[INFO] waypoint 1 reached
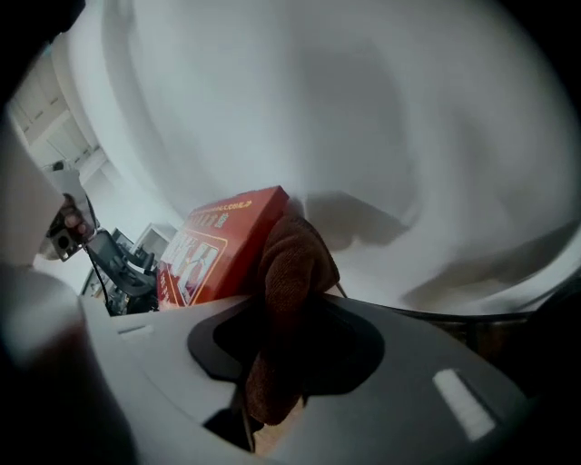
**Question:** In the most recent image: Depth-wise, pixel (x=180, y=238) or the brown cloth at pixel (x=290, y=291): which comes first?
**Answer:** the brown cloth at pixel (x=290, y=291)

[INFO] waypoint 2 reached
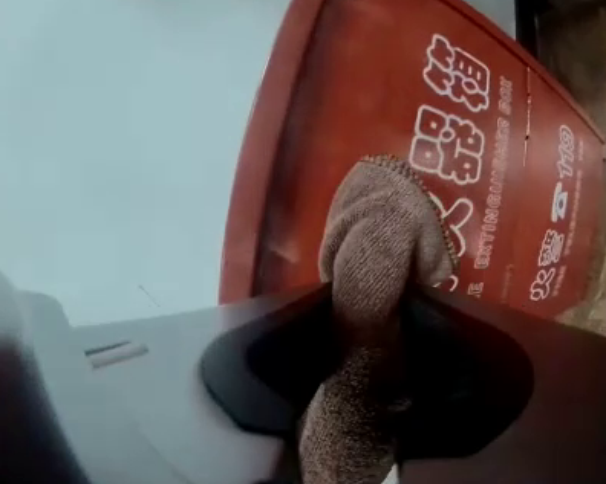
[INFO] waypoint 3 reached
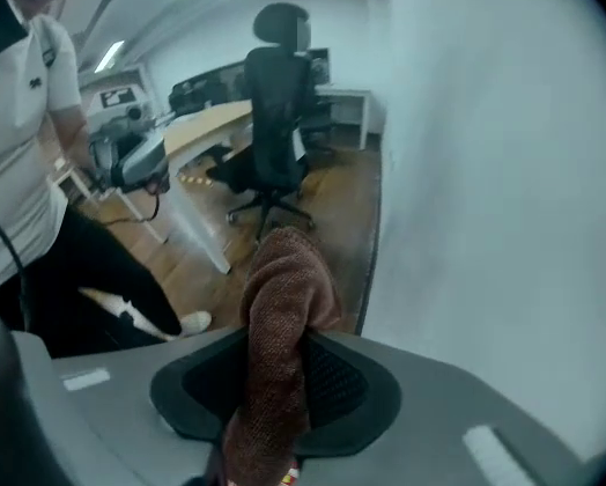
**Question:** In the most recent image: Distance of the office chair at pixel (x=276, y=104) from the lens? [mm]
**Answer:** ~602 mm

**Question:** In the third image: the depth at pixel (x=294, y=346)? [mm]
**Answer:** ~83 mm

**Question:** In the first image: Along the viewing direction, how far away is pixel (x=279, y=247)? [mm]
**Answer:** ~97 mm

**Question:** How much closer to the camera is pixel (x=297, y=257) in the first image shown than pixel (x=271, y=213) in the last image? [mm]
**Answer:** 1195 mm

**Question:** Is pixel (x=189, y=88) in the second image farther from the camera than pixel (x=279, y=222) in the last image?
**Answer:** no

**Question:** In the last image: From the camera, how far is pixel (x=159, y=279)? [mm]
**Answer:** ~963 mm

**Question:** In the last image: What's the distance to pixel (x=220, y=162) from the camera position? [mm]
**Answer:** ~750 mm

